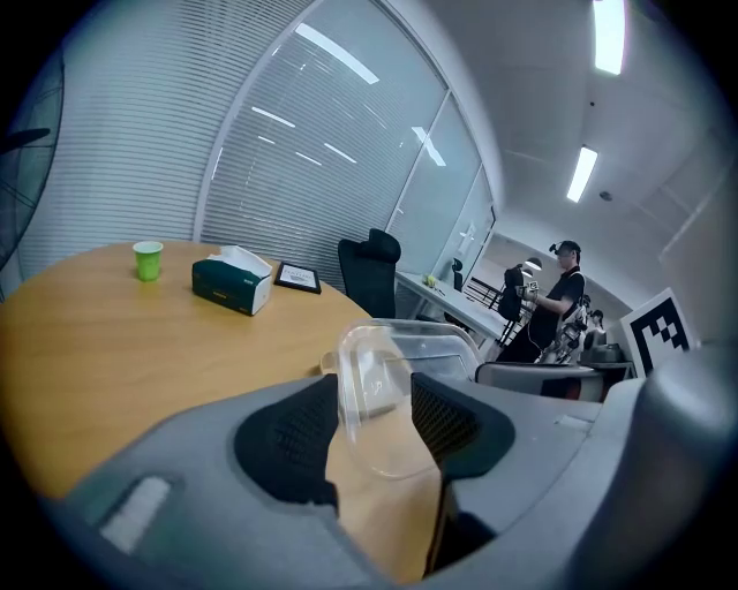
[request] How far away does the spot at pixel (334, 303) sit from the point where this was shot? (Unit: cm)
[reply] 55.0 cm
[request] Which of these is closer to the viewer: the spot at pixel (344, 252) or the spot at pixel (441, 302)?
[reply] the spot at pixel (344, 252)
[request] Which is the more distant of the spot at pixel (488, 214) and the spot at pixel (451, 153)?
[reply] the spot at pixel (488, 214)
